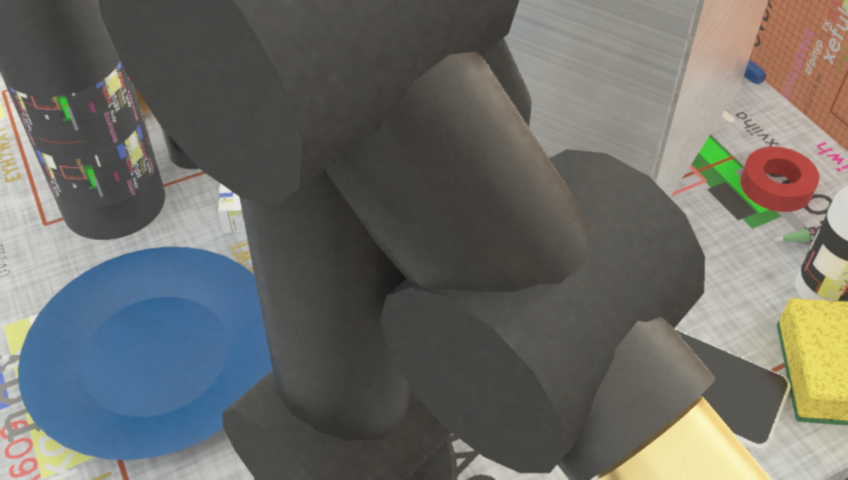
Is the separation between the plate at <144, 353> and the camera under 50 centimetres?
no
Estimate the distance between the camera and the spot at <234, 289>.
72.7 centimetres
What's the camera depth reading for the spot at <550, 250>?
36.3 centimetres
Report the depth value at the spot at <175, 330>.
71.2 centimetres
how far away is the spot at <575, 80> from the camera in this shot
68.7 centimetres
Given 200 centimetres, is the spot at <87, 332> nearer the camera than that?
yes
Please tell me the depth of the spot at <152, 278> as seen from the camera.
73.7 centimetres
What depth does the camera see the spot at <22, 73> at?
64.7 centimetres
